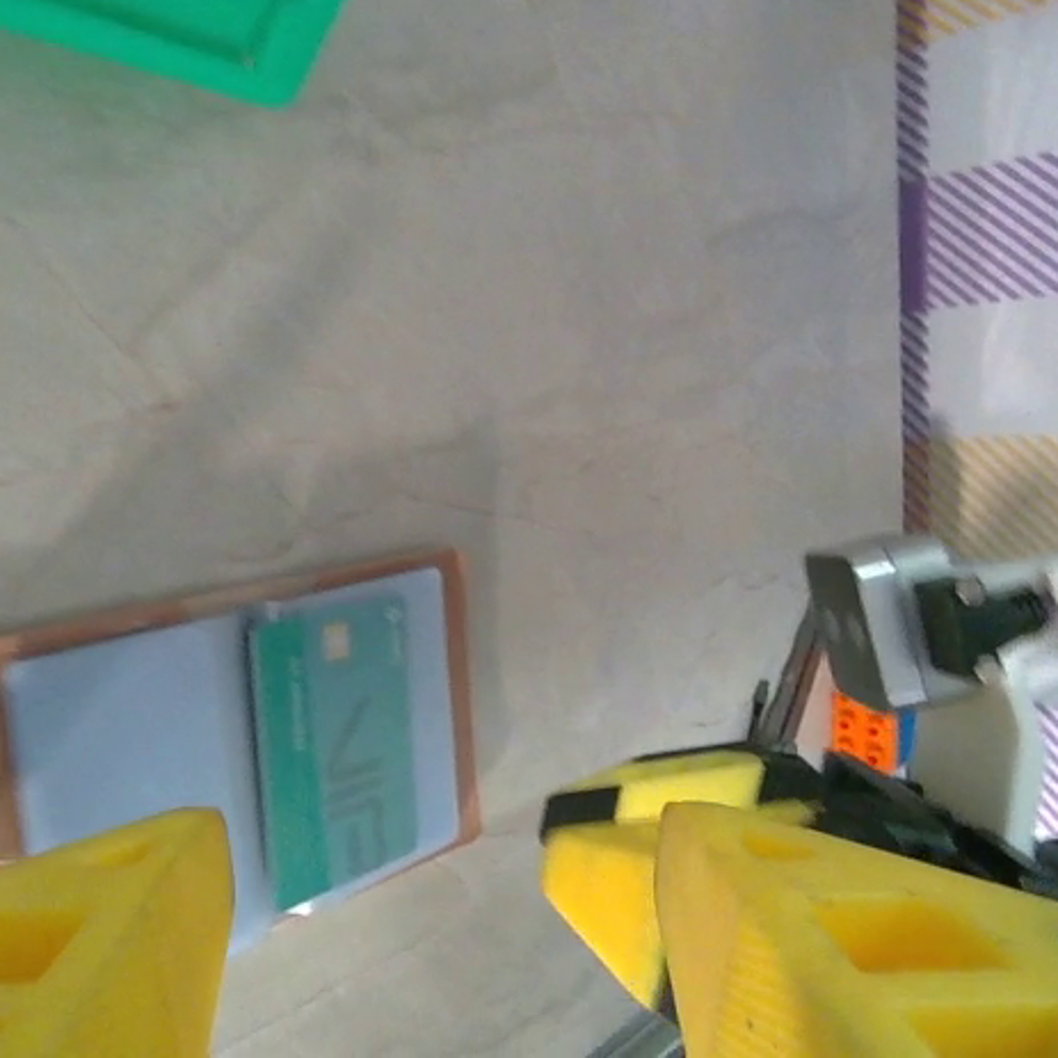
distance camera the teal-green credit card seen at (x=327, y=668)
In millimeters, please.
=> 265mm
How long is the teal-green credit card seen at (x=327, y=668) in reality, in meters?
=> 0.085m
